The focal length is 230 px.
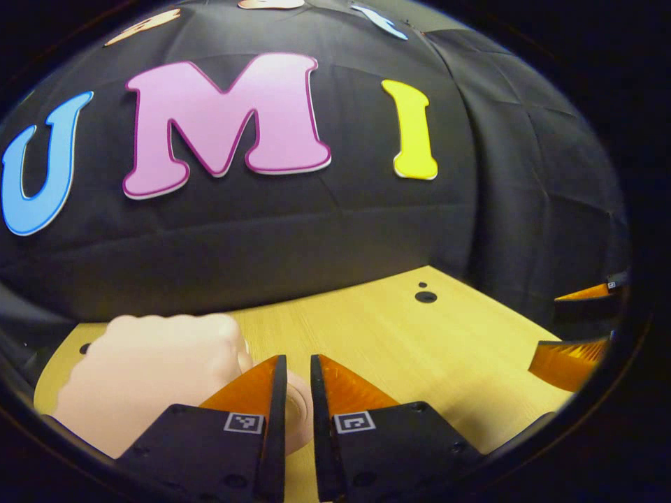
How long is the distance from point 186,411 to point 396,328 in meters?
0.42

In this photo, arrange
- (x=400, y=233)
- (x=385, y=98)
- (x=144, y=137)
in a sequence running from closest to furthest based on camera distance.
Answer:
1. (x=144, y=137)
2. (x=385, y=98)
3. (x=400, y=233)

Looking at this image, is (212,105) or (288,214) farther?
(288,214)

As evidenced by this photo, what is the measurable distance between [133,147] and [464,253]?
0.94 meters

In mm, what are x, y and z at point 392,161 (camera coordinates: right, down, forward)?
(127, -215, 439)

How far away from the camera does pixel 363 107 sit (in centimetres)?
36.1

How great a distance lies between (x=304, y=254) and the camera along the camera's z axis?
45.2 centimetres

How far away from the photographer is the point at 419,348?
35.2 cm

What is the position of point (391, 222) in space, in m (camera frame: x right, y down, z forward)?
(0.132, -0.076, 0.512)

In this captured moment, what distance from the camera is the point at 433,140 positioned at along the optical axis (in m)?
0.47

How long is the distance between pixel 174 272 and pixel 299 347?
11.23 inches

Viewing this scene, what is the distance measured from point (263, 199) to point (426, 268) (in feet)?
1.75

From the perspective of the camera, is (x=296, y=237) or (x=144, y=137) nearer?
(x=144, y=137)

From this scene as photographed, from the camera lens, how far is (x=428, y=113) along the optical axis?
42.7 centimetres

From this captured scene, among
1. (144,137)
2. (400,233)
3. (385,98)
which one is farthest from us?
(400,233)

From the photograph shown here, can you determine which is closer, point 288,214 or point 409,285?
point 288,214

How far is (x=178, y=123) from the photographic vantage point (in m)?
0.23

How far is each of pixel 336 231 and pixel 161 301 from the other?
417 mm

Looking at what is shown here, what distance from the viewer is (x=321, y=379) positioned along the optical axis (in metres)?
0.10

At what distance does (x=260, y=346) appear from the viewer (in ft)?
1.21

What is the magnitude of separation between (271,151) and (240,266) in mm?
247

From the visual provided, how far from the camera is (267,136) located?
31.1cm

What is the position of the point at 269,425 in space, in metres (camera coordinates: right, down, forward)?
(-0.021, 0.072, 0.056)
